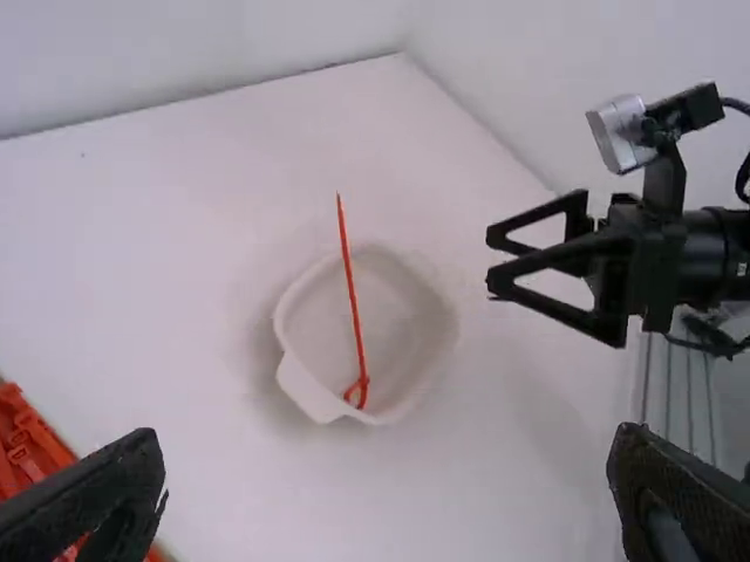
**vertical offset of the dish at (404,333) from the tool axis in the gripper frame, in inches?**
Move the gripper 7.1 inches down.

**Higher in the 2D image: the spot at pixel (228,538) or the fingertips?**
In the 2D image, the fingertips appear higher than the spot at pixel (228,538).

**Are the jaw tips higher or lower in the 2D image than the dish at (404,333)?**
The jaw tips are lower in the 2D image.

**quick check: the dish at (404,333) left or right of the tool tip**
I'd say right.

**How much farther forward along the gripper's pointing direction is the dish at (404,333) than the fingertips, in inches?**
About 13.2 inches, forward only.

